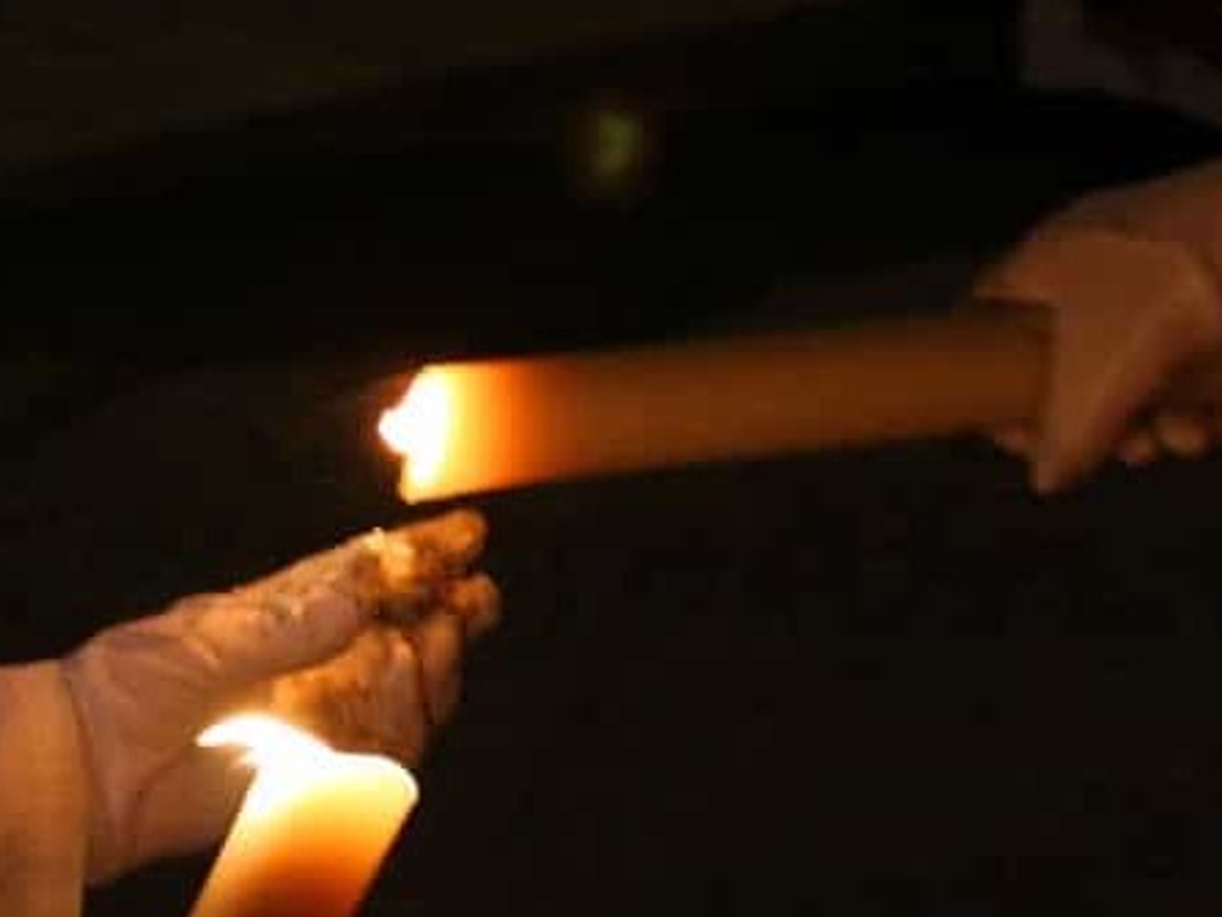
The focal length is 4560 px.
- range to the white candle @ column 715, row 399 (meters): 1.853
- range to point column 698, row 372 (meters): 1.850
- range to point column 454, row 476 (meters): 1.740
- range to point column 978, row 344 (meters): 1.920
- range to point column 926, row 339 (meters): 1.884
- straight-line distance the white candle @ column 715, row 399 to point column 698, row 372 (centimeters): 1.3
